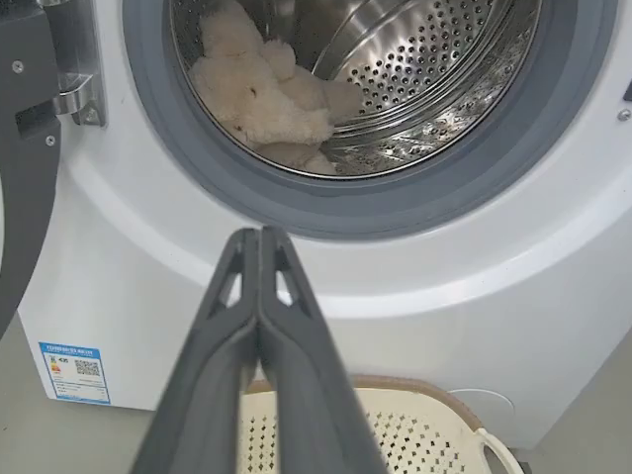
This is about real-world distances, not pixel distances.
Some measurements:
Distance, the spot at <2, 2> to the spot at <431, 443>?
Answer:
55.5 cm
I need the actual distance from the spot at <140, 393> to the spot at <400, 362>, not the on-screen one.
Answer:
Best guess: 29.9 cm.
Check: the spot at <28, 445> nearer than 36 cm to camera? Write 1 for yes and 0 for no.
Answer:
0
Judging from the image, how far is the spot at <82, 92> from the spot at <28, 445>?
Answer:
Straight line: 45.3 cm.
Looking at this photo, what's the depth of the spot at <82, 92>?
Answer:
Estimated at 33.5 cm.
